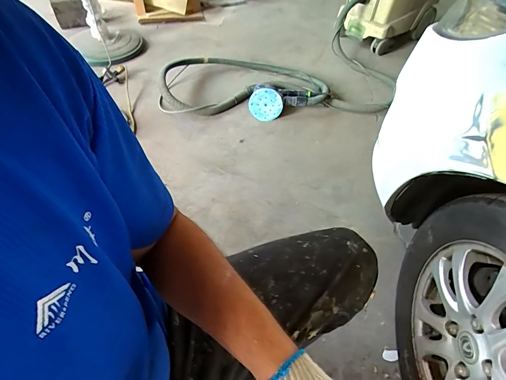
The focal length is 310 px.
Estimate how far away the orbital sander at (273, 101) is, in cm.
135.8
